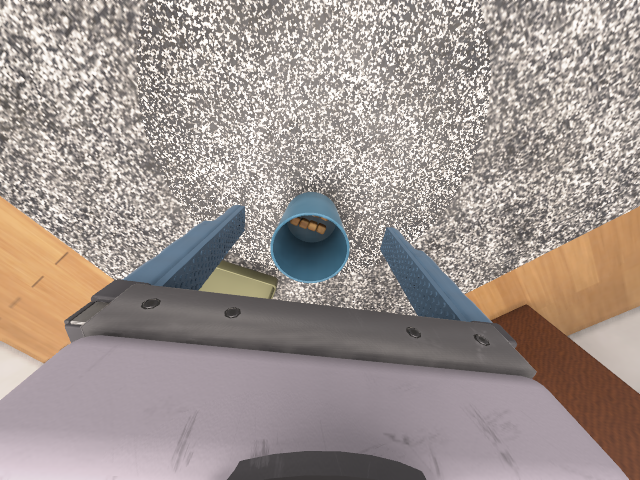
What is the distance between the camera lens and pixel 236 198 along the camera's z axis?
335 mm

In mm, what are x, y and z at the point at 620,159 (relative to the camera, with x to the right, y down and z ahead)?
(429, -115, 320)

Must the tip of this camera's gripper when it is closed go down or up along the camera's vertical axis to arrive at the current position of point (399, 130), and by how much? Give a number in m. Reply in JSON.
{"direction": "up", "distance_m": 0.136}

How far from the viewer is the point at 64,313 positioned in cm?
139.9

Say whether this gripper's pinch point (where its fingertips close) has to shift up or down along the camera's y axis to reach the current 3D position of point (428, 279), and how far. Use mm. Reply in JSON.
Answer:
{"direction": "down", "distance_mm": 33}

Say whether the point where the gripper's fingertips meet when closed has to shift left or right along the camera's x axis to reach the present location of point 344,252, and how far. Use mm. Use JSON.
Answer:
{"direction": "right", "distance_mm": 33}

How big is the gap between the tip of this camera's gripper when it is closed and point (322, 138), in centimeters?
15.8

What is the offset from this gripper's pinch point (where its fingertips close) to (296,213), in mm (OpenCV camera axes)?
(-21, -17, 28)

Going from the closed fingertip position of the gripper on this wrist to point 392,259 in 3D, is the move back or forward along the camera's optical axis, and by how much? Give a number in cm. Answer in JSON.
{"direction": "back", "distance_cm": 2.4}

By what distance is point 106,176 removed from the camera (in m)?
0.319

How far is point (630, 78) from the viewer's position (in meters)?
0.279

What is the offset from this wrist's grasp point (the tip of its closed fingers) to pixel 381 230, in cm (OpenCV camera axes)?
(10.3, -0.5, 15.2)

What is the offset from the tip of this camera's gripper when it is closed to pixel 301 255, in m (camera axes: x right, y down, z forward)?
(-0.022, 0.032, 0.108)

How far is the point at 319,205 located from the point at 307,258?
0.084 metres

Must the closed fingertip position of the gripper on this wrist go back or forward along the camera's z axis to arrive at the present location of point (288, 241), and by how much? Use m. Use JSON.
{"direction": "forward", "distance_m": 0.113}

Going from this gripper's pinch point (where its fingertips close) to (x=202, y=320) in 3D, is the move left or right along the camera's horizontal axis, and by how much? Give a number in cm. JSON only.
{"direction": "left", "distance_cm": 3.0}

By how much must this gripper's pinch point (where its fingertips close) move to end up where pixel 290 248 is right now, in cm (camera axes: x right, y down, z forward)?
(-3.7, 2.2, 10.5)

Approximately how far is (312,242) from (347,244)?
11.8 cm

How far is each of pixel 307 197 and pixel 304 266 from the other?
0.091 meters

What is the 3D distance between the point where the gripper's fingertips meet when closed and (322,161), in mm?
146
